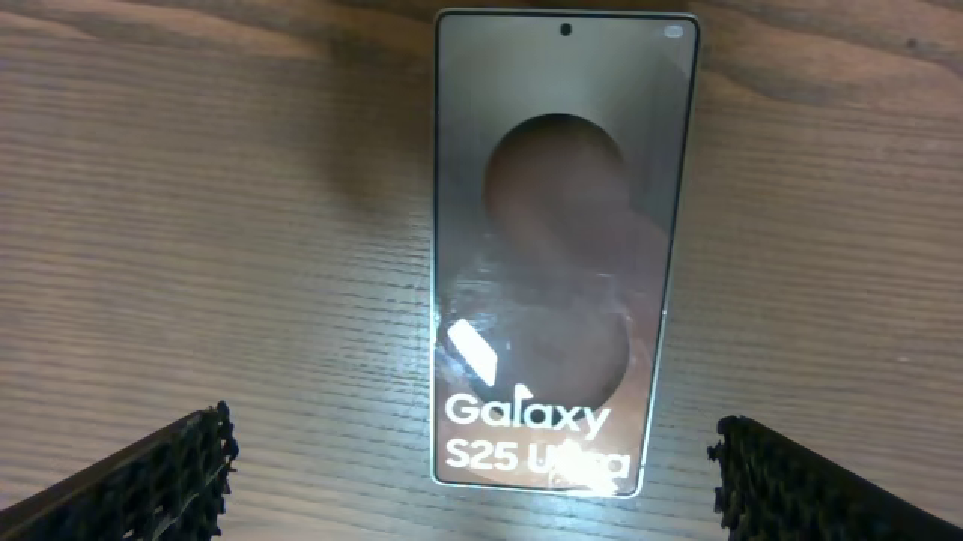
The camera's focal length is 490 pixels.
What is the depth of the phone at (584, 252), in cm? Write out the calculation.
Actual size ~ 7.5 cm
Endpoints: (433, 246), (669, 256)
Apparent size = sqrt((669 - 433)**2 + (256 - 246)**2) = 236 px
Distance = focal length * actual size / apparent size = 490 * 7.5 / 236 = 15.6 cm
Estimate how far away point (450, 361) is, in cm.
16.7
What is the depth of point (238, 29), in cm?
15.1
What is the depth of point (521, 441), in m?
0.17
